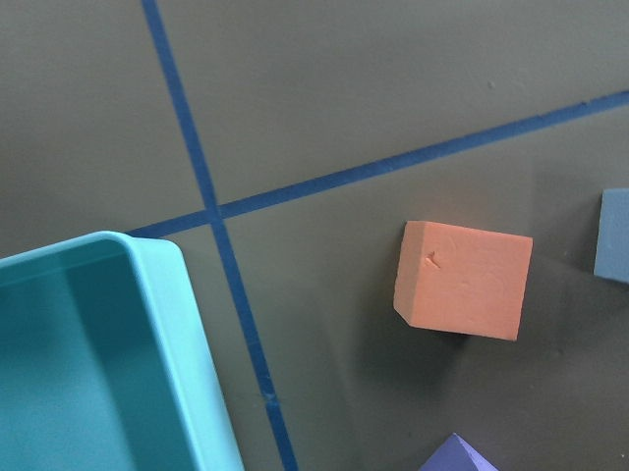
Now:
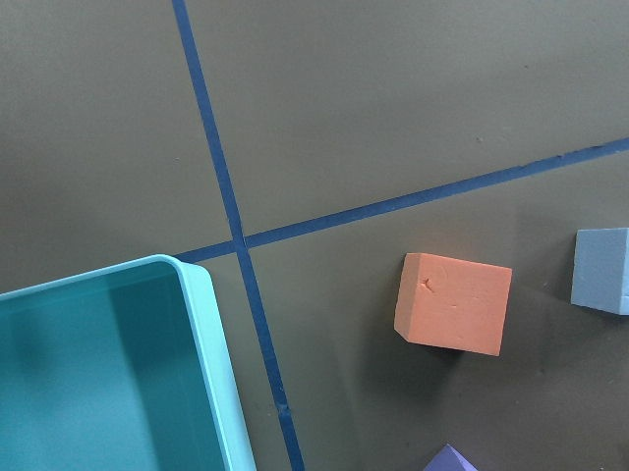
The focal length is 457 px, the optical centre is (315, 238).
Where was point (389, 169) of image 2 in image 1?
[386, 122]
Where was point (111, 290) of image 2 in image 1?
[66, 271]
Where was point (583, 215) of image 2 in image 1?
[611, 173]
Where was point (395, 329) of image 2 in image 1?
[395, 309]
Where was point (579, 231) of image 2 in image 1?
[605, 191]
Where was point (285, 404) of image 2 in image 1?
[272, 394]
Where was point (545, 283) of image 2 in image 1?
[566, 252]
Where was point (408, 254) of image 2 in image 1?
[409, 222]
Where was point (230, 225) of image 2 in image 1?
[201, 192]
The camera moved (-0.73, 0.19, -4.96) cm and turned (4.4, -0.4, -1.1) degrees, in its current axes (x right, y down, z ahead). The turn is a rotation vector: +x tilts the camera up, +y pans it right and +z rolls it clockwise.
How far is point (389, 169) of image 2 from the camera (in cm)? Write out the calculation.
Match in image 1: (386, 122)
Lens distortion: small
Corrected for the turn = (386, 122) rotated by (-4.4, 0.4, 1.1) degrees = (390, 160)
Disparity in y = 160 - 169 = -9 px, too small to triangulate
Estimated depth ~ 36.6 cm
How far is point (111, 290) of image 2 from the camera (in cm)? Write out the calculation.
Match in image 1: (66, 271)
Lens distortion: small
Corrected for the turn = (66, 271) rotated by (-4.4, 0.4, 1.1) degrees = (67, 302)
Disparity in x = 67 - 111 = -44 px
Pixels from centre = 67 - 315 = -248 px
Depth = (focal length * move right - pixels from centre * move ahead) / disparity = (457 * (-0.73) - (-248) * (-4.96)) / (-44) = (-333.61 - 1230.08) / (-44) = -1563.69 / (-44) = 35.5 cm
